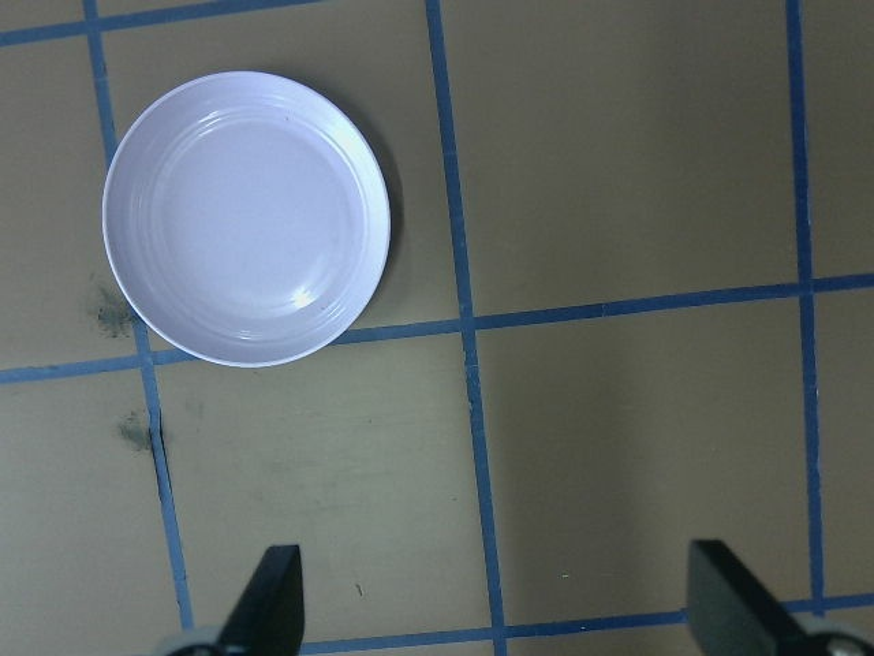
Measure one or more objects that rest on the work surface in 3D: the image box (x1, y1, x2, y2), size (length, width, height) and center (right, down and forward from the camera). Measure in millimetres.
white plate: [102, 71, 389, 366], [196, 193, 24], [-132, -74, 447] mm

